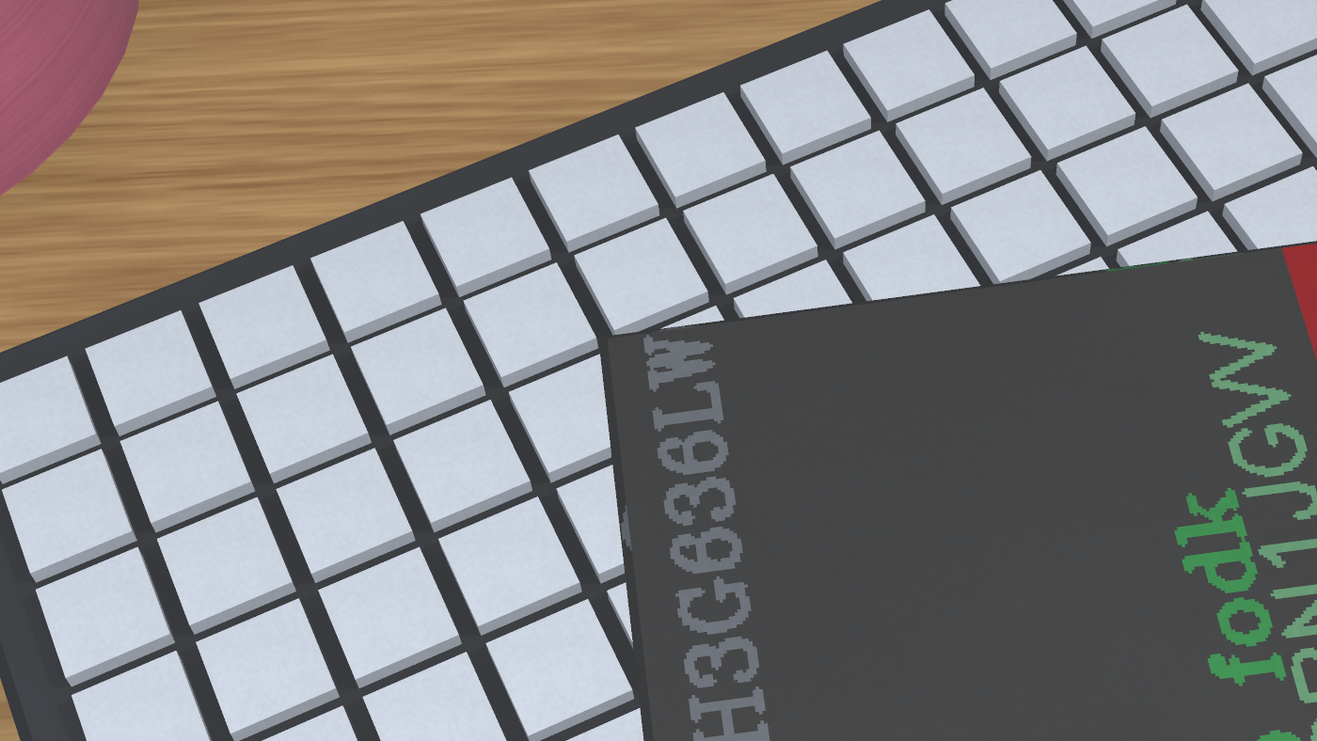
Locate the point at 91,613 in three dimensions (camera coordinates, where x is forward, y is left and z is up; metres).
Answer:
(0.348, 0.083, -0.036)

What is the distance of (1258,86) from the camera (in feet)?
1.269

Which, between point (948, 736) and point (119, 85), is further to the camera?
point (119, 85)

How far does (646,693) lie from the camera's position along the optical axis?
0.613 feet

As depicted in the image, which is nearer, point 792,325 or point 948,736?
point 948,736

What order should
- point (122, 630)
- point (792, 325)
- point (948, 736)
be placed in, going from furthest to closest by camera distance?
point (122, 630) → point (792, 325) → point (948, 736)

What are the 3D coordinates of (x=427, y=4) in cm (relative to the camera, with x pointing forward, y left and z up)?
(43.0, 4.2, 6.6)

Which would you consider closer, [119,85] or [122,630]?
[122,630]

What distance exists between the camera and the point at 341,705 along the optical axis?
13.38 inches

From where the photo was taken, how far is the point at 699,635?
18.9 centimetres

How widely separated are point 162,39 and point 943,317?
260 mm

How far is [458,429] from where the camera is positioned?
360mm

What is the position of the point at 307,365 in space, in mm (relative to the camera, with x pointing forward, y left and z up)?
(369, 55, 1)

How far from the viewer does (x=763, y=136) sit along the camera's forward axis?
0.389 metres

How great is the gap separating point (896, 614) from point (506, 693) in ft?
0.518

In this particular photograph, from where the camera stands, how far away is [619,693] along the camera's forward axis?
13.16 inches

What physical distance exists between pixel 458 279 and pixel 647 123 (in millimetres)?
42

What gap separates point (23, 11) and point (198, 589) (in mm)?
109

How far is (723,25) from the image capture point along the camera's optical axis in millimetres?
421

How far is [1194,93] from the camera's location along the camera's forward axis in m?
0.385

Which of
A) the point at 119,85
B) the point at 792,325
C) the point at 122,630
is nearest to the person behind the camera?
the point at 792,325

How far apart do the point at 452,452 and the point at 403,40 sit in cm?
9.9
